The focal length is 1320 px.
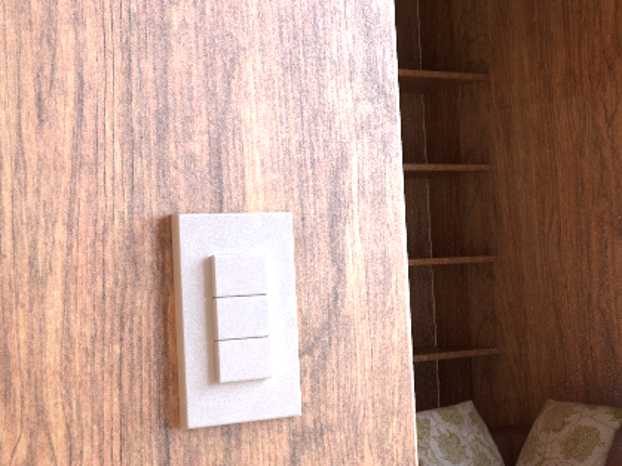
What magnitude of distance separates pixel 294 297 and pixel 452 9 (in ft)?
16.4

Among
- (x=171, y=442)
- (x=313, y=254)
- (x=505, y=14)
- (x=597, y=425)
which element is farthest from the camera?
(x=505, y=14)

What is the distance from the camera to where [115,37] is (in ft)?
2.48

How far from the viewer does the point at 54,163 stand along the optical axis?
2.40 ft

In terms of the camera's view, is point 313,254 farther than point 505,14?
No

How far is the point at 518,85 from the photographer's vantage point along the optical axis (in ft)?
17.5

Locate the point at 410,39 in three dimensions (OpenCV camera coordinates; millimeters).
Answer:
(439, -857, 5816)

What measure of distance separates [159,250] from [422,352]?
15.3ft

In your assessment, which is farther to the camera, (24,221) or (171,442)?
(171,442)

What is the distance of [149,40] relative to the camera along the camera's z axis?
769 millimetres

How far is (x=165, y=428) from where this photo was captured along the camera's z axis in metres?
0.76

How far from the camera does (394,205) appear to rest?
2.85ft

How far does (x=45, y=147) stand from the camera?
728 mm

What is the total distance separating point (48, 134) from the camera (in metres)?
0.73

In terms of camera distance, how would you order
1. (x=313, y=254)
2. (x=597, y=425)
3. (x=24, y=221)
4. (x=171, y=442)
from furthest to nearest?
(x=597, y=425) > (x=313, y=254) > (x=171, y=442) > (x=24, y=221)

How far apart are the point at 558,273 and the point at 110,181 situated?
4.57 meters

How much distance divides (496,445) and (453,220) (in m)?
1.15

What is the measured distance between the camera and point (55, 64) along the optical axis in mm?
733

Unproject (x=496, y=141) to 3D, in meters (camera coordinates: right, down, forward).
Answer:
(0.77, -0.38, 5.46)

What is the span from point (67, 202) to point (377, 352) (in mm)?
235

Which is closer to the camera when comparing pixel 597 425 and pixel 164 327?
pixel 164 327

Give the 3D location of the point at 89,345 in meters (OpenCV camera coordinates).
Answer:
(-0.12, 0.06, 0.74)

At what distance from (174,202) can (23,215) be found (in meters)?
0.10
